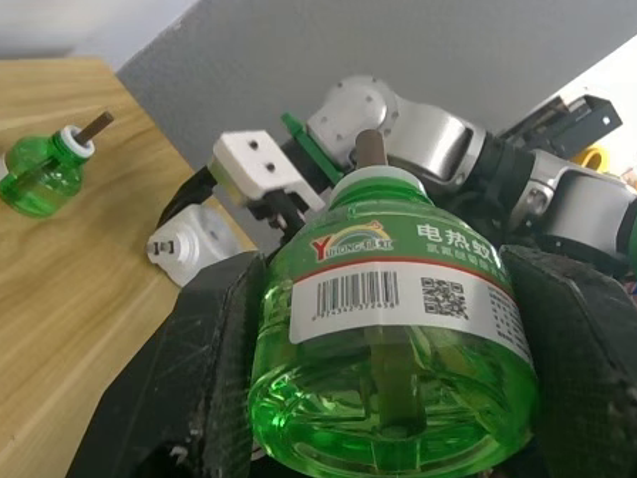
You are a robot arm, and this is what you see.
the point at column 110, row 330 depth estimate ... 37 centimetres
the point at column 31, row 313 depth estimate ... 32 centimetres
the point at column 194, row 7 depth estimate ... 72 centimetres
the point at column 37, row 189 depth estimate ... 35 centimetres
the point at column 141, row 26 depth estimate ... 67 centimetres
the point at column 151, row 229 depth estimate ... 48 centimetres
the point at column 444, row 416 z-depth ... 8 centimetres
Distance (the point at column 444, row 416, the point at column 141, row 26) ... 70 centimetres
